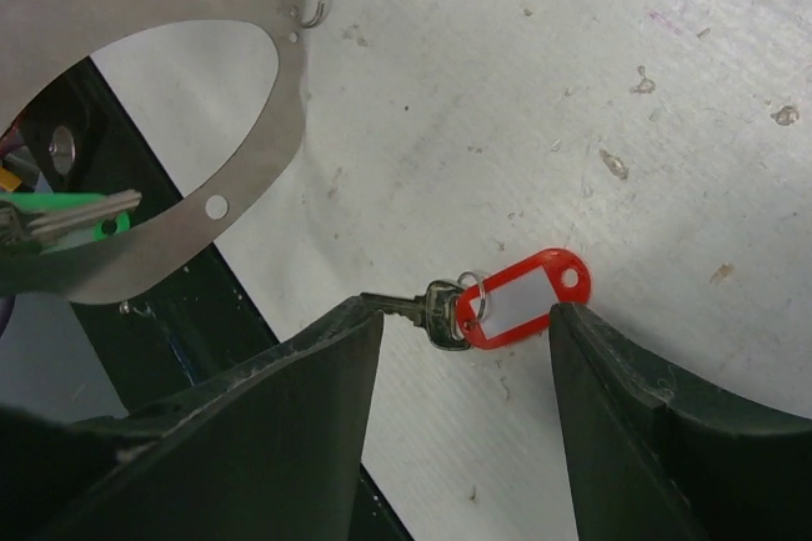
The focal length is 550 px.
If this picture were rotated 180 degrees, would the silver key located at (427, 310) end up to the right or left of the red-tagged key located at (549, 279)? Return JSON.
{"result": "right"}

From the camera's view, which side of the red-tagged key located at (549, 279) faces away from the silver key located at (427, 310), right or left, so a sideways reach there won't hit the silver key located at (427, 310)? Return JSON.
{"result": "right"}

